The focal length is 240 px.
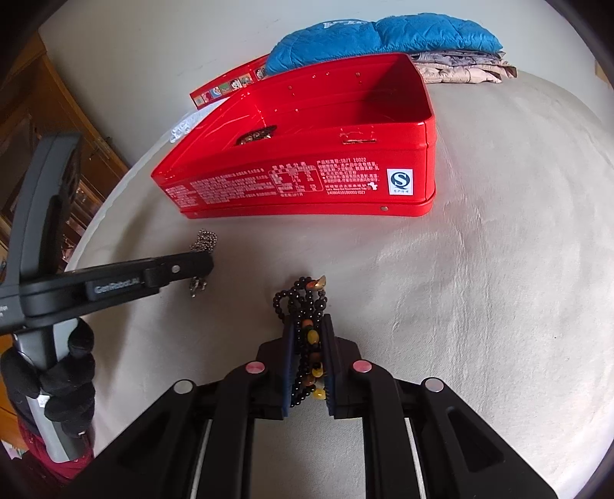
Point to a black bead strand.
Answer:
(302,299)

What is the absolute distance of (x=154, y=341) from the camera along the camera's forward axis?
163 millimetres

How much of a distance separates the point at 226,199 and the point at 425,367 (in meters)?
0.19

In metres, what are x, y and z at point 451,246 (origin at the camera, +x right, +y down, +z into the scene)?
(0.088, -0.010, 0.125)

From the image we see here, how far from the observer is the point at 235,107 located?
28.2cm

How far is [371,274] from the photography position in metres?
0.14

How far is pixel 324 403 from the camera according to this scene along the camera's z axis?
0.10m

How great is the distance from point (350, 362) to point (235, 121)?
343 mm

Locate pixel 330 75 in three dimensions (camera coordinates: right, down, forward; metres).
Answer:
(0.033, -0.258, 0.251)

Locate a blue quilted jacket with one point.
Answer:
(383, 34)

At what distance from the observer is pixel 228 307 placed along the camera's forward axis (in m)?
0.16

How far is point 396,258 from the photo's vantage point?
0.440 feet

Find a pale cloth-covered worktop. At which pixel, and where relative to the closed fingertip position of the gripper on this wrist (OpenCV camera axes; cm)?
(479, 288), offset (9.6, -2.2, -2.3)

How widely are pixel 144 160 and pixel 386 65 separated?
73.4cm

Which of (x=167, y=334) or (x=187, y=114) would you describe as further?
(x=187, y=114)

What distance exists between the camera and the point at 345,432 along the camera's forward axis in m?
0.09

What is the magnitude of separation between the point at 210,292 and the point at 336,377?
12.7cm

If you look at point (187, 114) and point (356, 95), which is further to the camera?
point (187, 114)

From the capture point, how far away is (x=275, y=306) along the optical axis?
0.453 feet

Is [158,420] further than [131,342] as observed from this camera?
No
